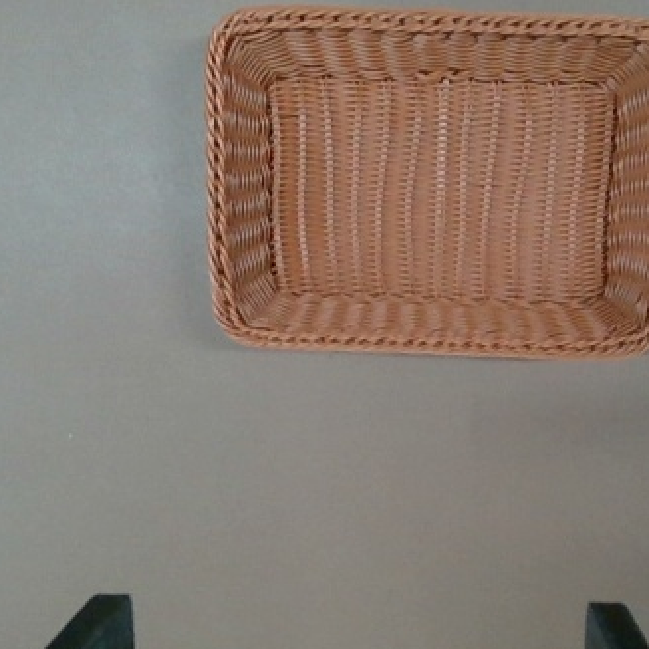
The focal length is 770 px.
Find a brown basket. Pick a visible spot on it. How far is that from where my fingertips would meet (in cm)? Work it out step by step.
Where the fingertips would meet: pixel (360, 644), depth ≈ 16.4 cm
Brown basket: pixel (439, 181), depth ≈ 62.0 cm
Ahead = object depth - fingertip depth = 62.0 - 16.4 = 45.6 cm
Right of the fingertips ≈ 3.5 cm
Down from the fingertips ≈ -20.1 cm
Straight-line distance = sqrt(ahead^2 + right^2 + down^2) = sqrt(45.6^2 + 3.5^2 + (-20.1)^2) = 50.0 cm
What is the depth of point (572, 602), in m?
0.684
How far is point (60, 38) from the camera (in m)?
0.604
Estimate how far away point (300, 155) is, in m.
0.616
